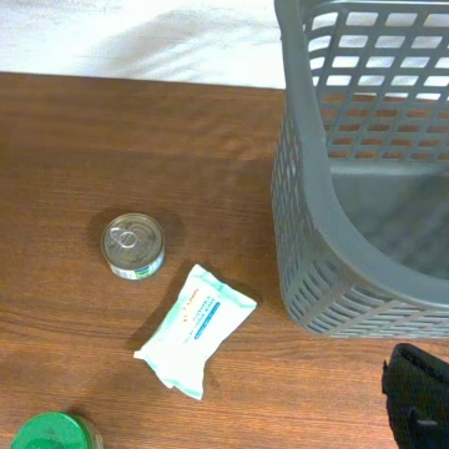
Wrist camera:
Would nudging the mint wipes pack @ [210, 311] rightward in the camera's view give it more room from the small tin can @ [132, 241]? Answer: yes
If you swept your eyes down from the top edge of the picture, which of the small tin can @ [132, 241] or the mint wipes pack @ [210, 311] would you come to first? Answer: the small tin can
Which side edge of the image does the small tin can @ [132, 241] manage to be nearer to than the mint wipes pack @ [210, 311], right or left? Answer: left
